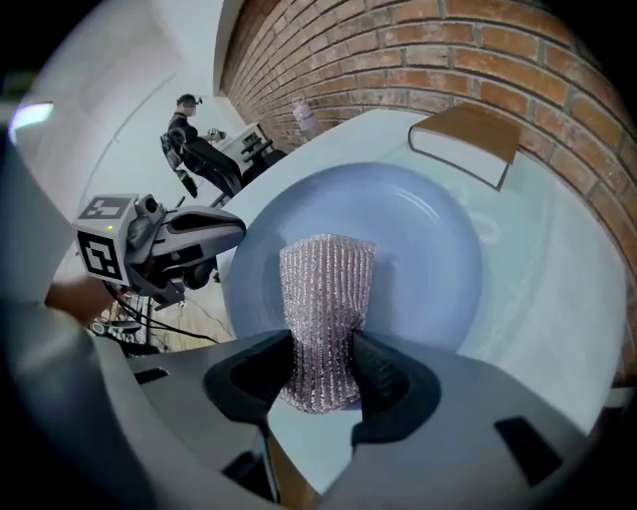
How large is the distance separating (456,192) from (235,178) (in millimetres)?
1288

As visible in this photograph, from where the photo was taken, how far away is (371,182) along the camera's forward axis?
0.17m

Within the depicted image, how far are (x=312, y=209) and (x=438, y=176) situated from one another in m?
0.19

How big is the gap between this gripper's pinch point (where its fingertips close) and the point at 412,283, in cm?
9.1

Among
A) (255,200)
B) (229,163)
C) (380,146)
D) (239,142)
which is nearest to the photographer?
(380,146)

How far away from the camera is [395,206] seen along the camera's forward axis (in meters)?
0.16

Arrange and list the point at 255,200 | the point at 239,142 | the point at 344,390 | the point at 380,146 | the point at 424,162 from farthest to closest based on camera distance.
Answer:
the point at 239,142
the point at 255,200
the point at 380,146
the point at 424,162
the point at 344,390

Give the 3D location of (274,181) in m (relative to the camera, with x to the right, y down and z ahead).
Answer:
(-0.107, -0.160, 0.302)

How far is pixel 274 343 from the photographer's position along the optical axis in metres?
0.07

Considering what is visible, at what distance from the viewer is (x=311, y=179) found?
19.7 cm

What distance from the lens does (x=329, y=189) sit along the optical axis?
20.1 centimetres

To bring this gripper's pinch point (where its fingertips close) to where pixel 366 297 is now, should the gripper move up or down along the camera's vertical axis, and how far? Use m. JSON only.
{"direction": "up", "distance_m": 0.022}

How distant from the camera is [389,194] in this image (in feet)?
0.53

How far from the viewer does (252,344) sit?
0.07 metres

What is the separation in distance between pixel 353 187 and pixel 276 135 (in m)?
1.50

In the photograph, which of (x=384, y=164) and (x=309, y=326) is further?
(x=384, y=164)

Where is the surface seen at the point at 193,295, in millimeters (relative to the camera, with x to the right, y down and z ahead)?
(-1503, 469, 1402)

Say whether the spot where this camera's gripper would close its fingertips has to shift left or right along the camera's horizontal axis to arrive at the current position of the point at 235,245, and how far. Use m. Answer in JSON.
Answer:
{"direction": "left", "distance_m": 0.096}

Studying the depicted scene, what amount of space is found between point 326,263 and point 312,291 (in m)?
0.02

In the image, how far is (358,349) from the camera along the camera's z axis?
7.9 centimetres

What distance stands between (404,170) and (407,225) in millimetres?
64

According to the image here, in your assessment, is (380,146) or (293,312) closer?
(293,312)

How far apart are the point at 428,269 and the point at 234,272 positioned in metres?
0.20

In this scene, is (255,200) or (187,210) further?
(255,200)

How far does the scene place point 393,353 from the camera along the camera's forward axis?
60 mm

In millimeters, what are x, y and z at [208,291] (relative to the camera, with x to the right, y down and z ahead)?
(-1195, 381, 1330)

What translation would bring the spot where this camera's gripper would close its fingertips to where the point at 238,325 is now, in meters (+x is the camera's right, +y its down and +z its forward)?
(-0.078, 0.018, 0.026)
